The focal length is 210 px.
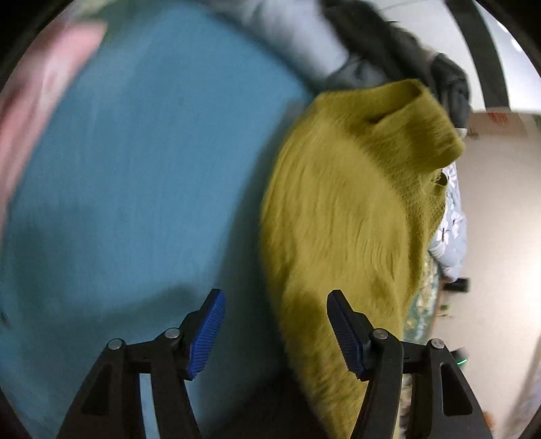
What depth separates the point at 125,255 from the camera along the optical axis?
11.9cm

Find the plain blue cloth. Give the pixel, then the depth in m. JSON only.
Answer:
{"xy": [135, 169], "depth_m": 0.122}

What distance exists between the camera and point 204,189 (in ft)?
0.522

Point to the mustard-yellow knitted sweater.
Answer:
[345, 216]

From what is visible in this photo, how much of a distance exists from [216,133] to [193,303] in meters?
0.146

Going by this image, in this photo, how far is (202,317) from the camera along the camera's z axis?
0.286 feet

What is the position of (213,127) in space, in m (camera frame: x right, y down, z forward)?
(-0.053, -0.095, 0.161)

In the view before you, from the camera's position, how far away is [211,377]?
0.153 meters

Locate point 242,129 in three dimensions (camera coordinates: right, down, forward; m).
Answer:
(-0.030, -0.102, 0.180)

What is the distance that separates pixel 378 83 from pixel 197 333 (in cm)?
32.4

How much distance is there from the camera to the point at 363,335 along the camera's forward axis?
75 millimetres

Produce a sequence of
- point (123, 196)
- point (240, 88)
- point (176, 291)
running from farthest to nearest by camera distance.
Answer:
point (240, 88) → point (176, 291) → point (123, 196)

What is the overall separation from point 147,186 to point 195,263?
7.1 centimetres

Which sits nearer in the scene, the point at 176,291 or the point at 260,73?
the point at 176,291

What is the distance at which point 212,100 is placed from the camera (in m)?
0.157

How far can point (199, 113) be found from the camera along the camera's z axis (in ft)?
0.496

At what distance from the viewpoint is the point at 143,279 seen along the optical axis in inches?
5.02

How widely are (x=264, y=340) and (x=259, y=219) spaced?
122mm

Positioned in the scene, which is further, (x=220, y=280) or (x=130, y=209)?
(x=220, y=280)
